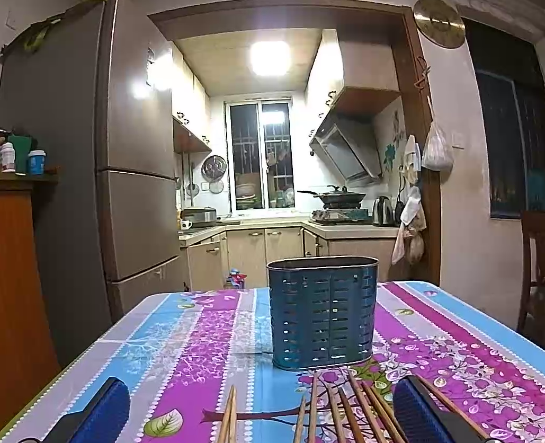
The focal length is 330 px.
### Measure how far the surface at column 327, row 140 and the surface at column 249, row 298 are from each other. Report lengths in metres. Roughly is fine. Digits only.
2.4

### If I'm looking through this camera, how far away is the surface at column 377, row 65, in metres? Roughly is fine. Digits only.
1.8

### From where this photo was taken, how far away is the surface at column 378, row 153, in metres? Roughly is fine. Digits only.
2.4

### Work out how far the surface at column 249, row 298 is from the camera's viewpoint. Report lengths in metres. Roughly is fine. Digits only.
0.8

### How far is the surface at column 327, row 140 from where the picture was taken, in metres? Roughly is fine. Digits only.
2.9

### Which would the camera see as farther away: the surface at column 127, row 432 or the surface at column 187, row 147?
surface at column 187, row 147

